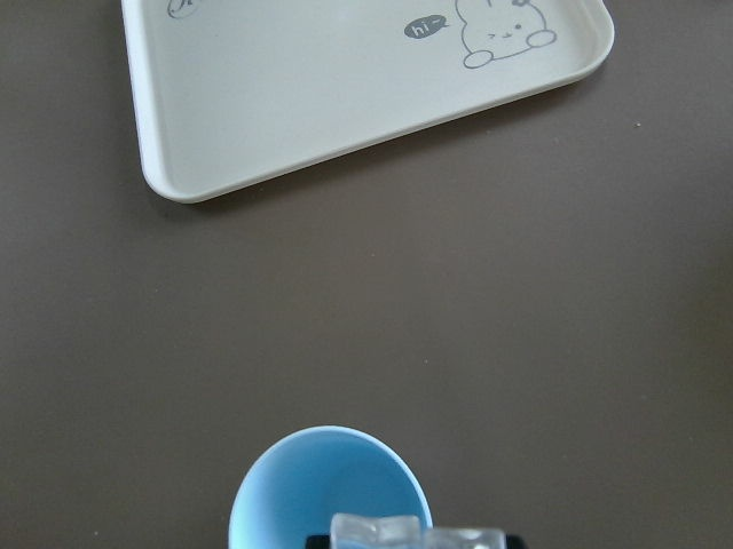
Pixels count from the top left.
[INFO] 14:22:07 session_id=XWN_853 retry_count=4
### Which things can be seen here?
A white tray with a cartoon drawing, a light blue cup and the gripper's tips are in view on a dark surface.

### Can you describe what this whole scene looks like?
A plain dark brownish-grey surface is seen from above, with a white tray near the top that has a cartoon animal and a small speech bubble drawn on it. A light blue cup stands near the bottom, partly hidden by the pale tips of the gripper. The rest of the surface is mostly bare.

### Estimate depth: pixel (x=296, y=477). Use cm. Just the number.
23.2

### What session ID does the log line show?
XWN_853

### Work out how far the point at (x=412, y=531) is from the camera's viewpoint. Use cm. Just the number.
14.4

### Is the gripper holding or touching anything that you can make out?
Nothing clearly; its tips are over the blue cup.

